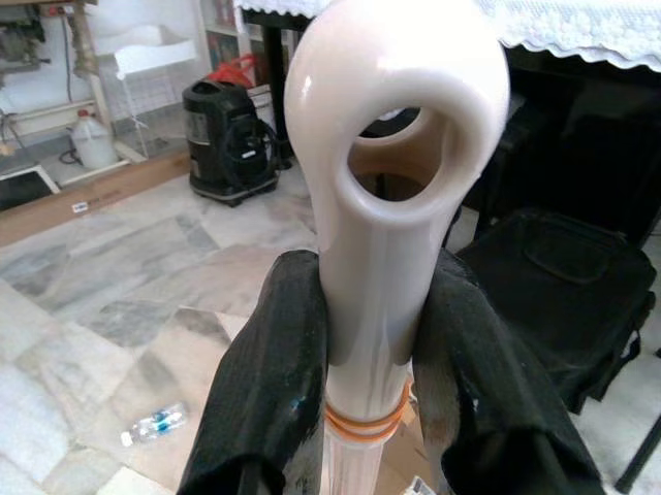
can see the small bottle: 1
est. distance the surface at (54,399) to the surface at (614,479) (cm): 121
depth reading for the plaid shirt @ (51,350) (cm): not in the image
